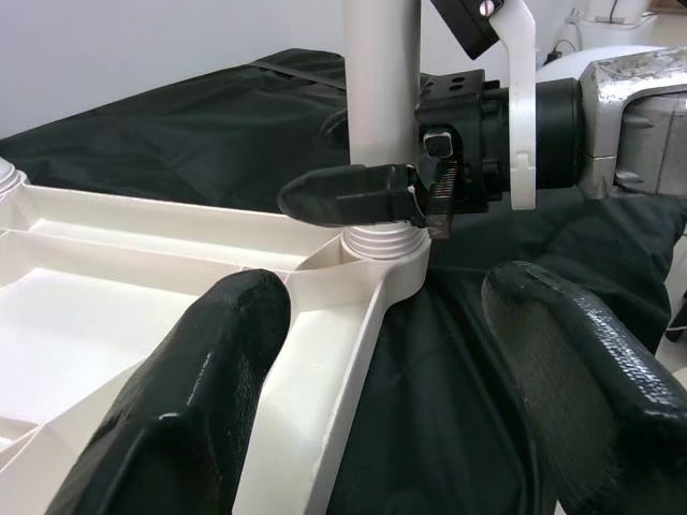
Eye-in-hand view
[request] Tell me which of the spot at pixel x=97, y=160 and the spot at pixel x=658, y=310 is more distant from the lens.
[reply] the spot at pixel x=97, y=160
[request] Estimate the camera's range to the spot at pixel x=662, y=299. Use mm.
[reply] around 266 mm
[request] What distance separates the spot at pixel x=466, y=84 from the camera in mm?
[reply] around 198 mm
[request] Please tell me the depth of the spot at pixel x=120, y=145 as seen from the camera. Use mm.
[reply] around 412 mm
